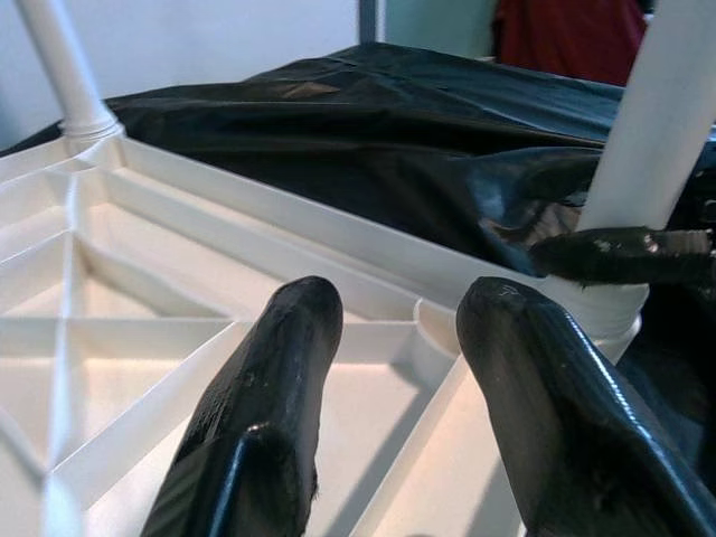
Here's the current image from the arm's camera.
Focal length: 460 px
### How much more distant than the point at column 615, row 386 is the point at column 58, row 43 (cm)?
30.0 cm

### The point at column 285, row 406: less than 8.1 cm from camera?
yes

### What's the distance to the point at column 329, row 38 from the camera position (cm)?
85.8 cm

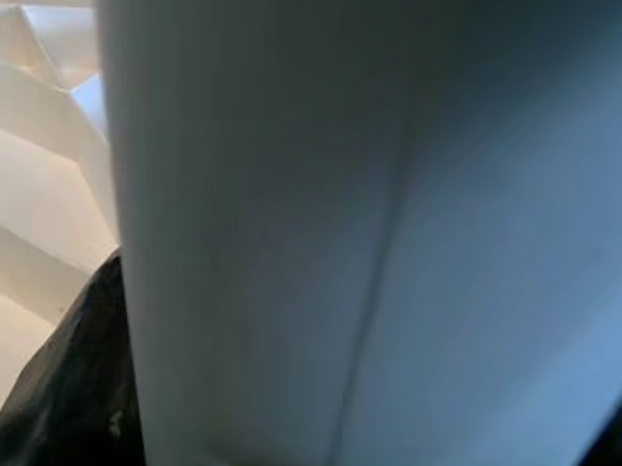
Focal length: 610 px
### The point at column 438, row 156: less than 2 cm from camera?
no

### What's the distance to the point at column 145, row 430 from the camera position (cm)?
6.1 cm

